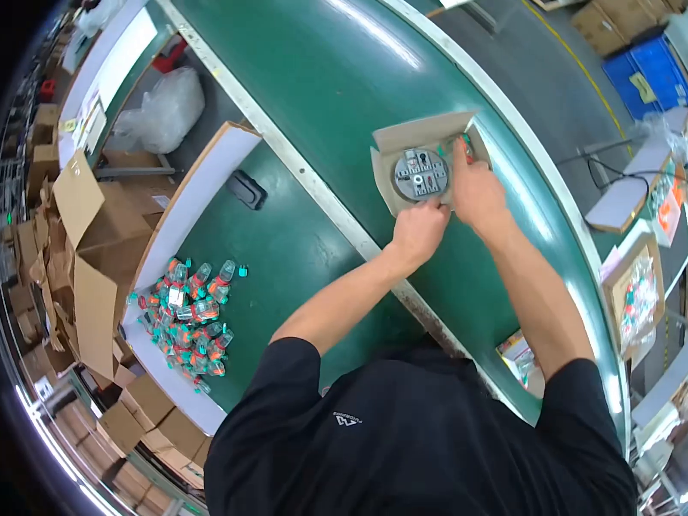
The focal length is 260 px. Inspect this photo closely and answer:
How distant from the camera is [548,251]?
0.505m

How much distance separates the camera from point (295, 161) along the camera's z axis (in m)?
0.535

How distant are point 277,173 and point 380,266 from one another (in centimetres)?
32.0

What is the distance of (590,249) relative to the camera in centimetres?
44.7

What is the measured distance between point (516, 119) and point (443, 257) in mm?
358

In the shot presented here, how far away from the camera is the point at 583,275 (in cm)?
48.0

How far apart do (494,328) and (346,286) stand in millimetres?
407

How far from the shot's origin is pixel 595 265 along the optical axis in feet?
1.487

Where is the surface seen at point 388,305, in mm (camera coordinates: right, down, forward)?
(100, 108, 591)

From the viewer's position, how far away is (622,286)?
43.8 centimetres

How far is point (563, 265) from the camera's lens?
0.495 meters

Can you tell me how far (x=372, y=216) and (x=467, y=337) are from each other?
14.66 inches

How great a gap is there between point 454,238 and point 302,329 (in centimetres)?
35.3

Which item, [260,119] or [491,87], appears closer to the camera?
[491,87]

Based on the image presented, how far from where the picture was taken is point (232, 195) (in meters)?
0.574

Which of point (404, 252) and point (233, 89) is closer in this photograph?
point (404, 252)

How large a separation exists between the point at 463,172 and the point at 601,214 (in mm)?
436

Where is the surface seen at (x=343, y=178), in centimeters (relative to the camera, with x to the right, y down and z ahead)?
(-0.4, -16.3, 53.0)

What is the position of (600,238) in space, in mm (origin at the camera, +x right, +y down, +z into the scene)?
(646, -49, 432)

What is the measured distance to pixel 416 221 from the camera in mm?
403
